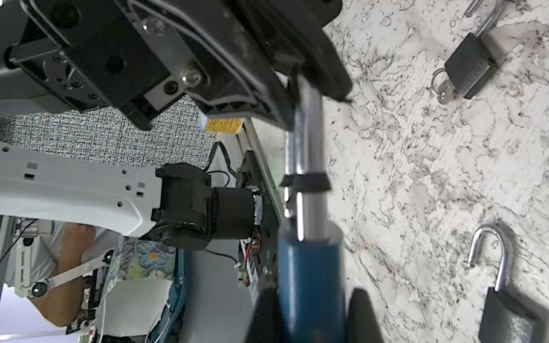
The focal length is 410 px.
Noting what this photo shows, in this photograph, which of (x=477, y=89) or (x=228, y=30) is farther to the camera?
(x=477, y=89)

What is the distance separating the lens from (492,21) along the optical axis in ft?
0.761

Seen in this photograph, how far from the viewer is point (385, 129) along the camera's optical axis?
0.337 meters

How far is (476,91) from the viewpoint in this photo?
243 mm

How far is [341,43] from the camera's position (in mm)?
415

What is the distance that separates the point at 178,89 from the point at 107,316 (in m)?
0.918

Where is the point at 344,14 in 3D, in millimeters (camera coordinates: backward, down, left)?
(-411, -158, -75)

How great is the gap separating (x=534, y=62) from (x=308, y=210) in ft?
0.668

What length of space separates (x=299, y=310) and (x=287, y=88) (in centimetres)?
4.1

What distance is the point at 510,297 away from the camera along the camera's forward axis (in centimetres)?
22.4

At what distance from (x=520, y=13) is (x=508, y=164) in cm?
8.6

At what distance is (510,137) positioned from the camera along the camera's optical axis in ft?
0.743

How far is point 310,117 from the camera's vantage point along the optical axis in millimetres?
85

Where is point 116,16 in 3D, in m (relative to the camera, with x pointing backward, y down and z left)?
(-0.133, -0.048, 0.051)

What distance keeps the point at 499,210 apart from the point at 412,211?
0.251 feet

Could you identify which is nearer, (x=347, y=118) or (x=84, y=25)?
(x=84, y=25)

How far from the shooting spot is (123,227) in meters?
0.497

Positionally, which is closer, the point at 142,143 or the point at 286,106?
the point at 286,106

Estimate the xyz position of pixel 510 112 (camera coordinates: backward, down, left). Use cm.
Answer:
(-22.6, -3.2, -14.1)

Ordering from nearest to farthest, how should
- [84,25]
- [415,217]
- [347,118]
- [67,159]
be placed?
[84,25] → [415,217] → [347,118] → [67,159]

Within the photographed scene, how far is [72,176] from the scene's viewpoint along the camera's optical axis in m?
0.450

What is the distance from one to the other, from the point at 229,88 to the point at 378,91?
24.8 centimetres

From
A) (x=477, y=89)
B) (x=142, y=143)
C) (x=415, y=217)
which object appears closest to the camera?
(x=477, y=89)
